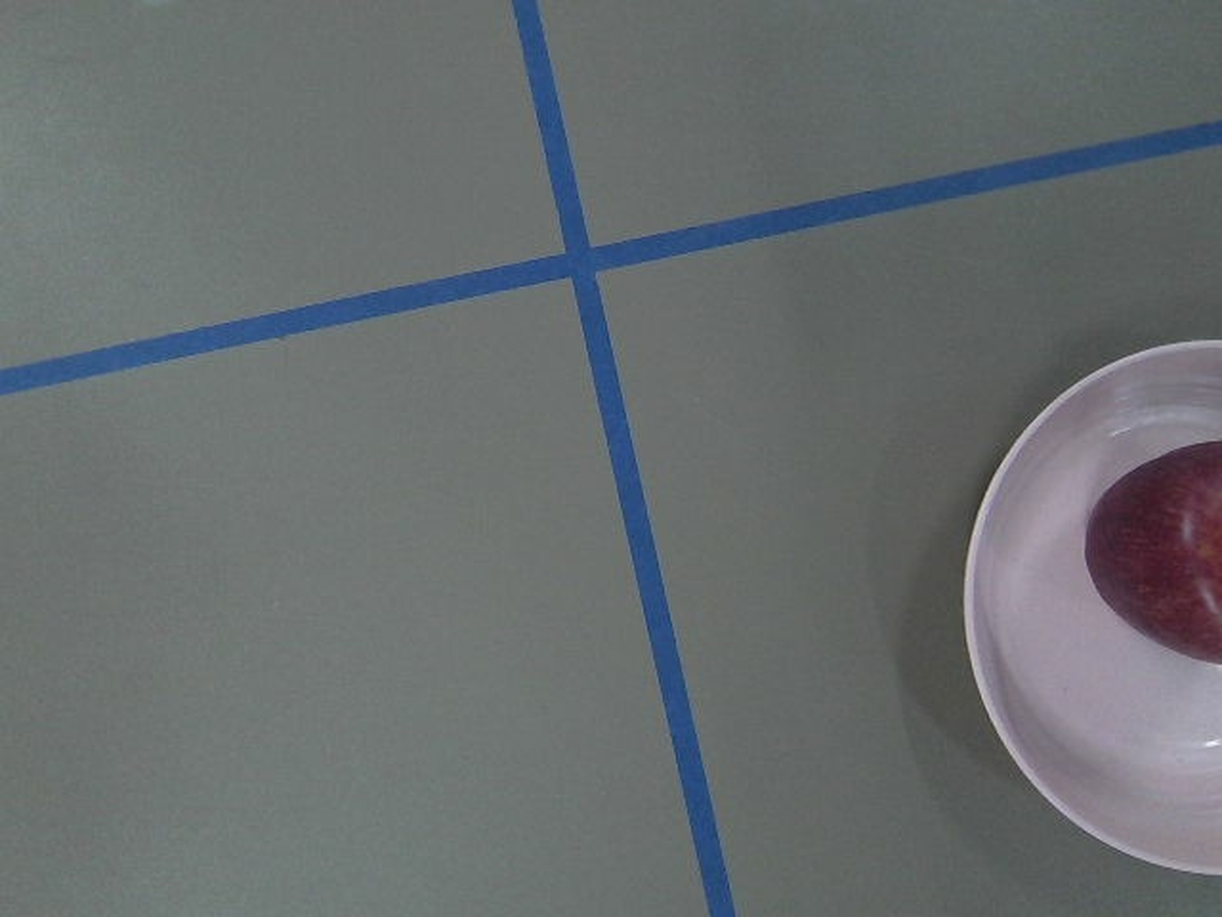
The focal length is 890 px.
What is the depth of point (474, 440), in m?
0.352
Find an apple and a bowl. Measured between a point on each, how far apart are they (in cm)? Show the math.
Apple: at (1156, 524), depth ~ 30.0 cm
Bowl: at (1110, 717), depth ~ 34.8 cm
Offset across the image ~ 8.0 cm
Depth offset = 34.8 - 30.0 = 4.8 cm
Distance = sqrt(offset across the image**2 + depth offset**2) = sqrt(8.0**2 + 4.8**2) = 9.3 cm
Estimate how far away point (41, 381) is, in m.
0.347
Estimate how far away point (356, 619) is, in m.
0.348
